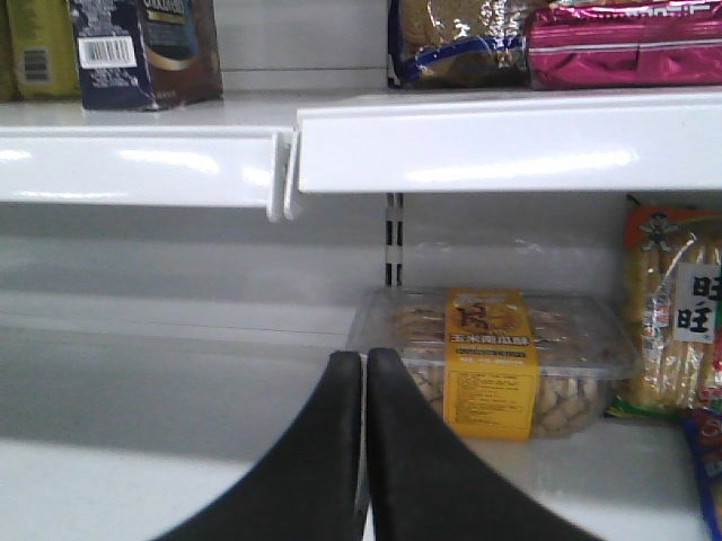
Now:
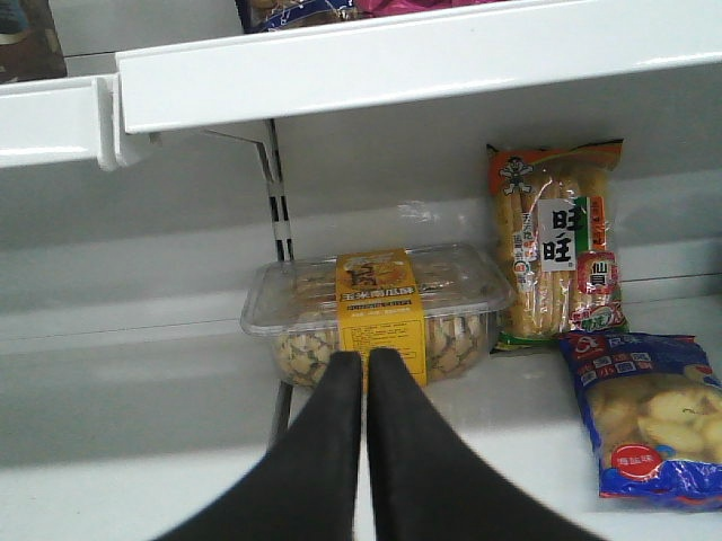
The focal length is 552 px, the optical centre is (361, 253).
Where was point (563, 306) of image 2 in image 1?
[691, 380]
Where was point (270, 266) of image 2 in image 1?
[377, 289]
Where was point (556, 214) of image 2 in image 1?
[698, 280]
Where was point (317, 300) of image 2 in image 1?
[424, 335]
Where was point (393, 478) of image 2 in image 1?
on the gripper
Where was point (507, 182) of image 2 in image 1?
[646, 238]
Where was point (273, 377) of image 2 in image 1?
hidden
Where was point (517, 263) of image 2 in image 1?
[645, 326]
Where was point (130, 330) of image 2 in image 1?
[238, 329]
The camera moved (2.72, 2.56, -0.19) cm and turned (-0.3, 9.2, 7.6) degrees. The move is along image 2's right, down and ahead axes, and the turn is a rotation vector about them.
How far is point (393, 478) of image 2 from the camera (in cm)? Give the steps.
In image 1: it moves with the camera, so can't triangulate
Depth ≈ 8.4 cm
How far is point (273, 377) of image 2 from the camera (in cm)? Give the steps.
In image 1: hidden, so can't triangulate
Depth ≈ 56.8 cm
